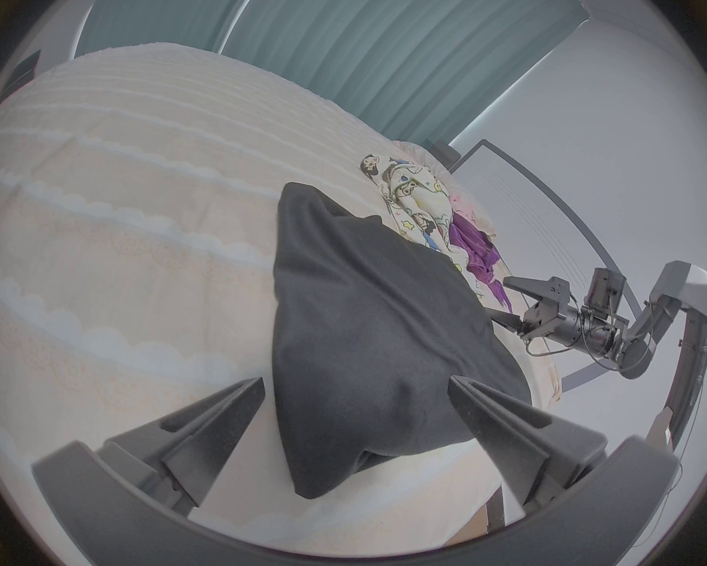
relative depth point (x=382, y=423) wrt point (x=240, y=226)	-1.5 inches
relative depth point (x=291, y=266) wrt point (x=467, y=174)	-39.1 inches
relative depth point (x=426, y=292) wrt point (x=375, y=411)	3.4 inches
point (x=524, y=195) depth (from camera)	31.8 inches
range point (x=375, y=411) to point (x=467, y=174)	58.5 inches
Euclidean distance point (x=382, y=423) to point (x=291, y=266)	4.2 inches
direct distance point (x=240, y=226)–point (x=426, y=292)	6.6 inches
